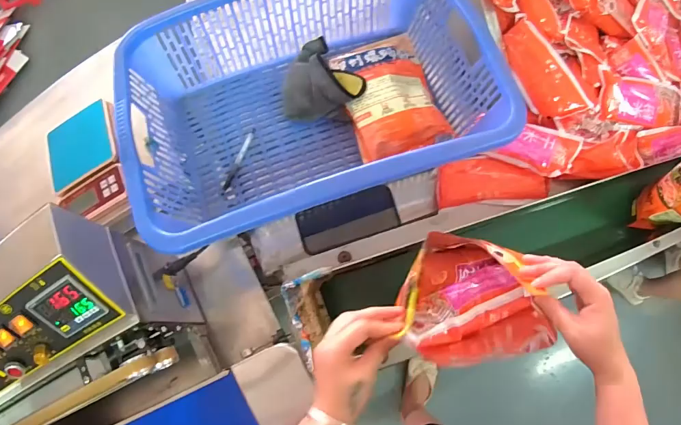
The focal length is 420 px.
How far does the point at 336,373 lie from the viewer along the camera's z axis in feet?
1.253

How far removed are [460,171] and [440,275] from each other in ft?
1.011

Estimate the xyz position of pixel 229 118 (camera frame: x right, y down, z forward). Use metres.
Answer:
(-0.213, -0.184, 0.775)

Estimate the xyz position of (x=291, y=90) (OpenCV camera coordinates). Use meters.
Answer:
(-0.091, -0.225, 0.749)

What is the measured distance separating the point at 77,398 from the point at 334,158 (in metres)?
0.568

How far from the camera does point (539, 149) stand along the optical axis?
0.658m

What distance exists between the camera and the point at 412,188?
0.747 metres

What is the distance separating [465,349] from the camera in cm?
45.0

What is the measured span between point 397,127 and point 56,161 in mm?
642

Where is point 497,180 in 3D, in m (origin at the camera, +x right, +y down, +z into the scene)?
(0.268, -0.061, 0.691)

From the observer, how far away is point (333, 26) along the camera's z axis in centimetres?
76.7

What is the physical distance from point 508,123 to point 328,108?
31.5cm

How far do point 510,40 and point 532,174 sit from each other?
0.251 m

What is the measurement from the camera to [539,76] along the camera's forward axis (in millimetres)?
658

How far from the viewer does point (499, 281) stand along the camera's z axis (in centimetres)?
45.9

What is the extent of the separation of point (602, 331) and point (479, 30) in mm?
485

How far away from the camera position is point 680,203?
558mm

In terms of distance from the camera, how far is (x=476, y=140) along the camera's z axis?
55.7cm
